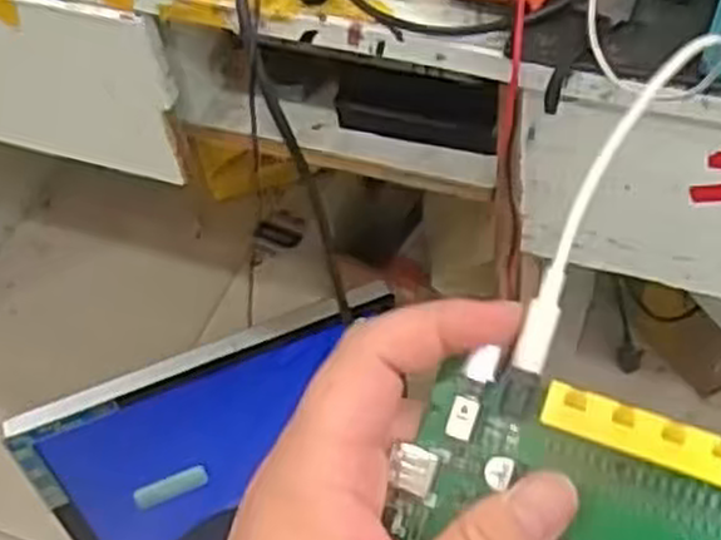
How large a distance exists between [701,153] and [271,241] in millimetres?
1022

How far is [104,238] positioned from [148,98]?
0.851 metres

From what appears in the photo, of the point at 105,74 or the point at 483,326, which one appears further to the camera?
the point at 105,74

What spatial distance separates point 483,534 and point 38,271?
1381 millimetres

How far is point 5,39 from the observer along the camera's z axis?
28.99 inches

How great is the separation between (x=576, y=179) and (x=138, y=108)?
13.13 inches

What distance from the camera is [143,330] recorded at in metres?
1.520

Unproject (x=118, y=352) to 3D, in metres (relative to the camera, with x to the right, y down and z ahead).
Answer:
(-0.375, 0.128, 1.513)

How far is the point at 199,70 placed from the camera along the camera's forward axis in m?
0.782

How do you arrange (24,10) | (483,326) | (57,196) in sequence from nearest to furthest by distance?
1. (483,326)
2. (24,10)
3. (57,196)

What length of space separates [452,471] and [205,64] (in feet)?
1.856

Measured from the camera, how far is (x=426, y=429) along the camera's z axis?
0.291 metres

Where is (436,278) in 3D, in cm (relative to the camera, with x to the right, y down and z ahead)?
(10.1, 1.2, 128.2)

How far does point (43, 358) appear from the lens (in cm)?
146.6

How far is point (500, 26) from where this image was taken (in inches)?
22.99

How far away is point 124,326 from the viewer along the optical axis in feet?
4.956

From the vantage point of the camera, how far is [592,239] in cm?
67.8

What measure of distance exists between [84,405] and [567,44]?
1.900 ft

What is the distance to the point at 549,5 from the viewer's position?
0.577 m

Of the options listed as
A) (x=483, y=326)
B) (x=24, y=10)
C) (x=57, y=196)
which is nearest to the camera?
(x=483, y=326)

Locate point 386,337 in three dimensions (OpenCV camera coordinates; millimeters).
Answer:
(7, 19, 270)

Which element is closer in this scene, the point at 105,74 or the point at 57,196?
the point at 105,74
